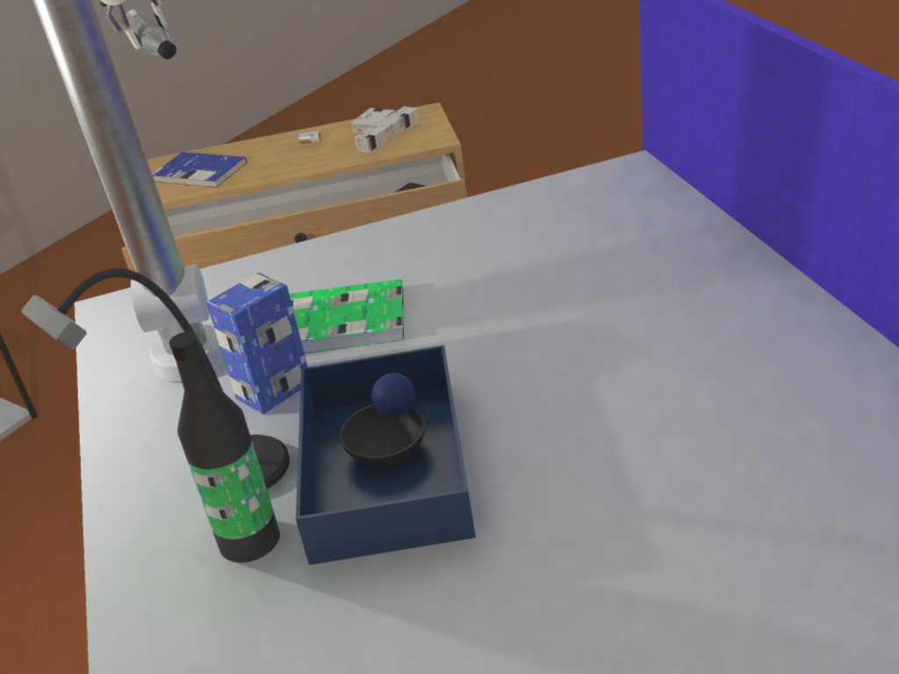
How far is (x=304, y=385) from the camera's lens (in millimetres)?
1407

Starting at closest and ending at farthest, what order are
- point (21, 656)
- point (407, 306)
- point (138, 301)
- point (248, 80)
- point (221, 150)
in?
point (138, 301) → point (407, 306) → point (21, 656) → point (221, 150) → point (248, 80)

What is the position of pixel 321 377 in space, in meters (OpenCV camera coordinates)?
(-0.177, 0.057, 1.446)

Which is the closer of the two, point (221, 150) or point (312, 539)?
point (312, 539)

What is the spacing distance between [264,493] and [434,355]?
330 millimetres

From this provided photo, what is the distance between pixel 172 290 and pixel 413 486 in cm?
48.2

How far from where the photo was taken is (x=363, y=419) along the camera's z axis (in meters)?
1.407

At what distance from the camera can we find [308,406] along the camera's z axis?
141.7cm

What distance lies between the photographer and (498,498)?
1285 millimetres

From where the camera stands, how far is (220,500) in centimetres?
119.3

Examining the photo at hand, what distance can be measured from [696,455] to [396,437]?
0.391 m

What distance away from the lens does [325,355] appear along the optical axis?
62.62 inches

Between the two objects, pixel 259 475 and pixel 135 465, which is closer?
pixel 259 475

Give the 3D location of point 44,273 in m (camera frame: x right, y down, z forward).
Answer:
(-1.367, -0.215, 3.519)

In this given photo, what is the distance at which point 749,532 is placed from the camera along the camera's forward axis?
118.7 centimetres

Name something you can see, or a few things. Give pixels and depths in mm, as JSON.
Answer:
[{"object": "bowl", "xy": [382, 435], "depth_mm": 1403}, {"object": "book", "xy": [349, 315], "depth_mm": 1632}]

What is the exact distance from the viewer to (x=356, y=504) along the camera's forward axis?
51.38 inches

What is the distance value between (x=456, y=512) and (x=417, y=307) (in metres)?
0.528
